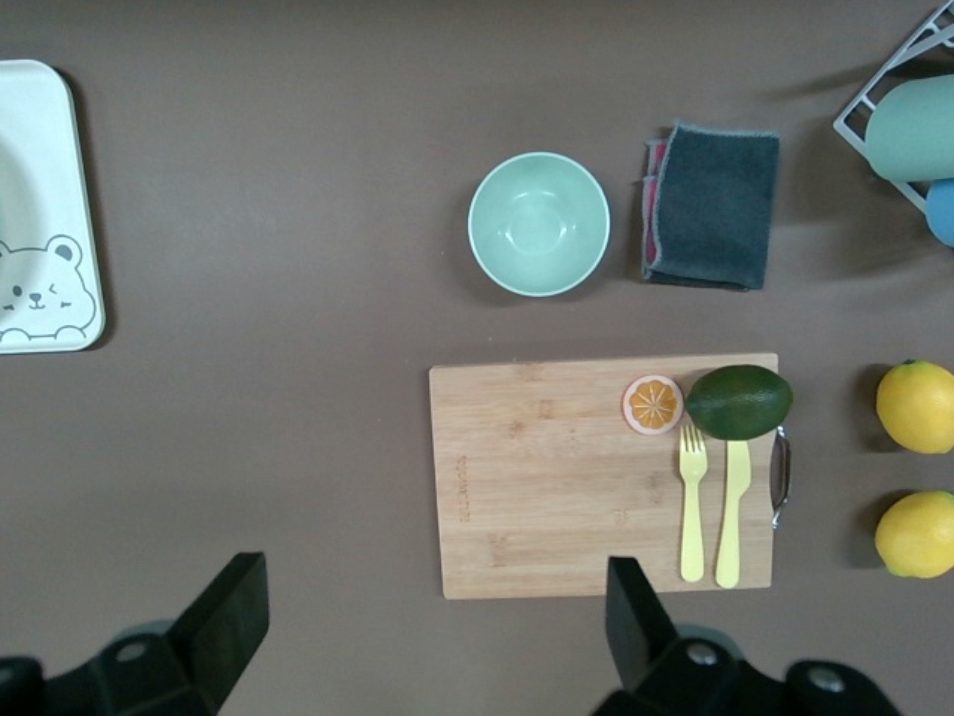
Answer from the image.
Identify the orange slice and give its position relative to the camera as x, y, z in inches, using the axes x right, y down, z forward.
(6.5, 1.3, 21.6)

